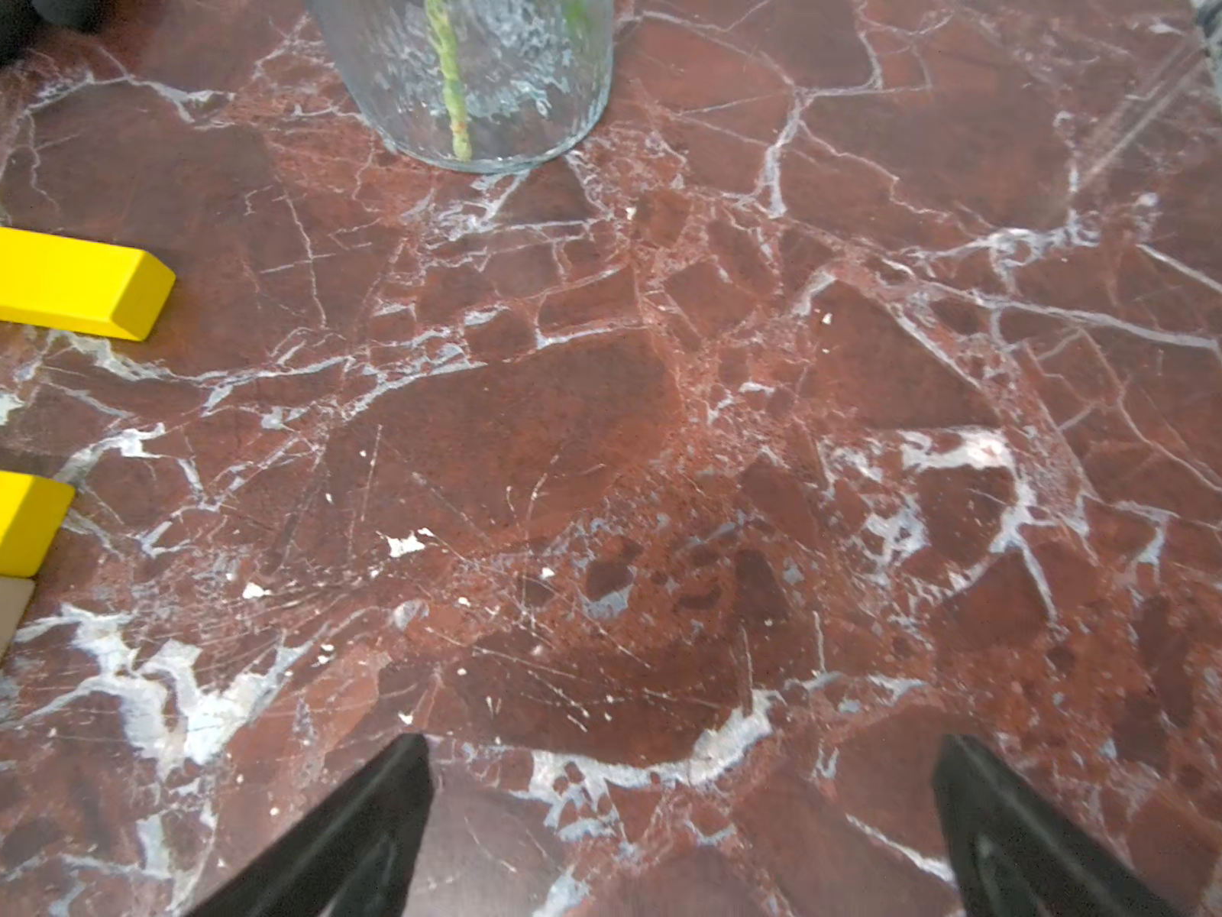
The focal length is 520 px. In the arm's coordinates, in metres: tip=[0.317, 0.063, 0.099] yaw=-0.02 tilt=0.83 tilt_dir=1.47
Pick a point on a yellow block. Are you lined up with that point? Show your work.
Yellow block: pixel (93, 288)
Where the gripper would land, going straight down: (660, 714)
Error right in the picture ≈ -0.213 m
Error up in the picture ≈ 0.134 m
Picture right, in the arm's axes = (cos(yaw), sin(yaw)) = (cos(-0.02), sin(-0.02)) = (1.000, -0.020)
Picture up, in the arm's axes = (-sin(yaw), cos(yaw)) = (0.020, 1.000)
Move = error right · picture right + error up · picture up = -0.213 · (1.000, -0.020) + 0.134 · (0.020, 1.000) = (-0.210, 0.138) m
New position = tip + move = (0.317, 0.063) + (-0.210, 0.138) = (0.107, 0.201) m
Length of the move = √((-0.210)² + 0.138²) = 0.251 m
Lined up (within 0.02 m)? 0.251 ≥ 0.02, so no
